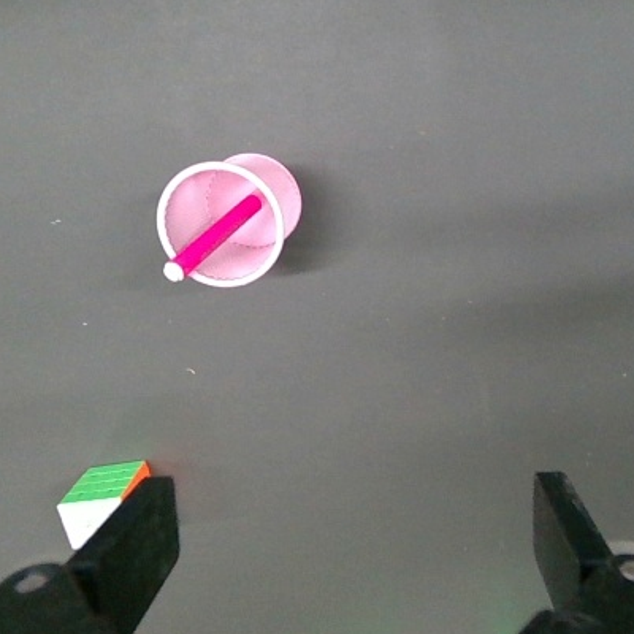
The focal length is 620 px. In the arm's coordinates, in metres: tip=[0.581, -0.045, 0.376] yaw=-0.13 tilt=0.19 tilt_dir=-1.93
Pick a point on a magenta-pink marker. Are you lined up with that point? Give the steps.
Magenta-pink marker: at (235, 208)
Spot straight below the gripper: (402, 236)
Error right in the picture ≈ -0.126 m
Error up in the picture ≈ 0.035 m
Picture right, in the arm's axes = (cos(yaw), sin(yaw)) = (cos(-0.13), sin(-0.13)) = (0.992, -0.130)
Picture up, in the arm's axes = (-sin(yaw), cos(yaw)) = (0.130, 0.992)
Move = error right × picture right + error up × picture up = -0.126 × (0.992, -0.130) + 0.035 × (0.130, 0.992) = (-0.120, 0.051) m
New position = tip + move = (0.581, -0.045) + (-0.120, 0.051) = (0.461, 0.006) m
Length of the move = √((-0.120)² + 0.051²) = 0.130 m
Lined up (within 0.02 m)? 0.130 ≥ 0.02, so no
